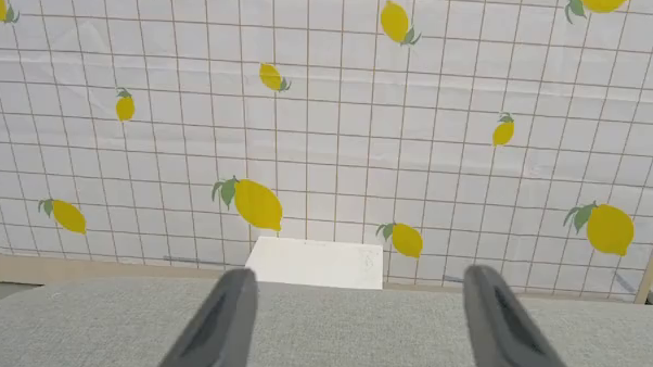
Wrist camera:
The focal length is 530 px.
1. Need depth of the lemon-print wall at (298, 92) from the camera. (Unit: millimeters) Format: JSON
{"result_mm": 841}
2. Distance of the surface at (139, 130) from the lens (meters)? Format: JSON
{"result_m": 0.886}
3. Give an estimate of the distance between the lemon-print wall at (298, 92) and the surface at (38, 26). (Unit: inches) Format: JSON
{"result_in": 15.8}
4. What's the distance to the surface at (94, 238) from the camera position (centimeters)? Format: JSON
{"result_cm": 97.6}
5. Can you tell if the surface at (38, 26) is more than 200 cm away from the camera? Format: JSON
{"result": false}
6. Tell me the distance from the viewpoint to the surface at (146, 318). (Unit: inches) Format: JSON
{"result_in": 14.4}
